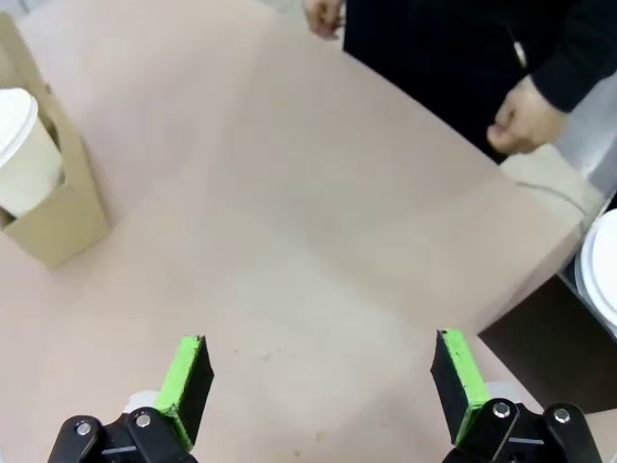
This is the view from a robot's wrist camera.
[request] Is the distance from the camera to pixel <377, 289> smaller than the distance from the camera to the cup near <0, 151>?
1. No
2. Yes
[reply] 1
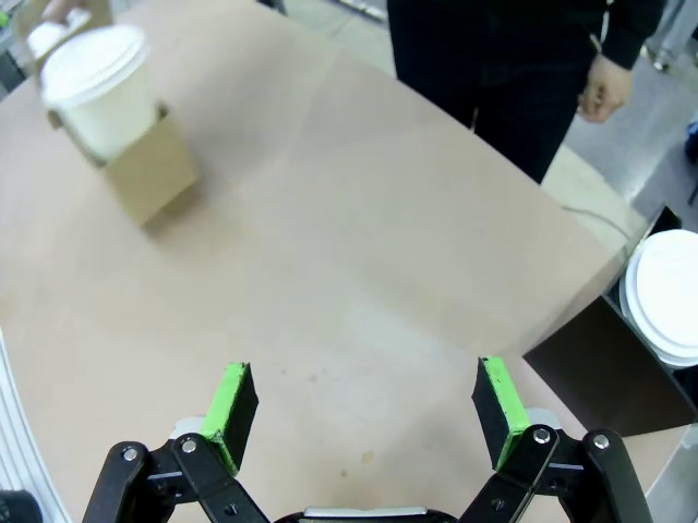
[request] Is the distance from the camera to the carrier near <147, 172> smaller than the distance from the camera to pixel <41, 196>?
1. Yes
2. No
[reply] 1
